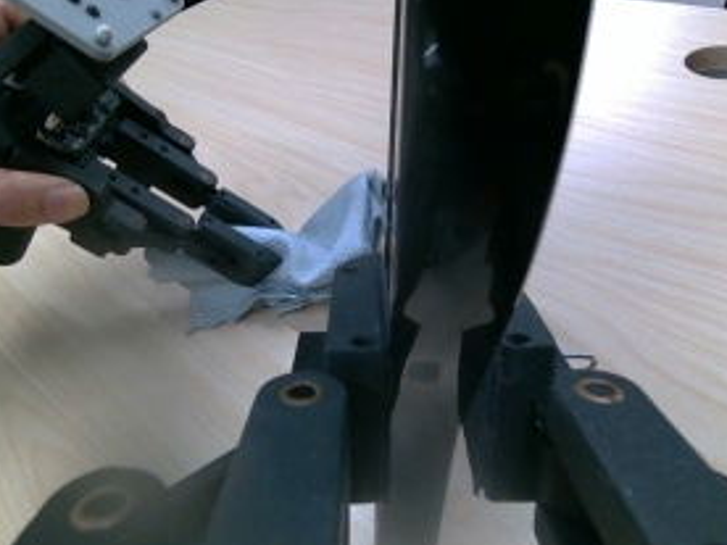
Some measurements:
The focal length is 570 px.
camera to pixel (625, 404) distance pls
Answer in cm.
7cm
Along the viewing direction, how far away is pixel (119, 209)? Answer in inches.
9in
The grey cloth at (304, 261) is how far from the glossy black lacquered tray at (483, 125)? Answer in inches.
9in
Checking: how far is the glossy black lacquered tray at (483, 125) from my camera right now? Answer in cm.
5cm
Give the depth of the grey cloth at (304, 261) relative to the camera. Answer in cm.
27cm
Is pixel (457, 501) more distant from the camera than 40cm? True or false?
false
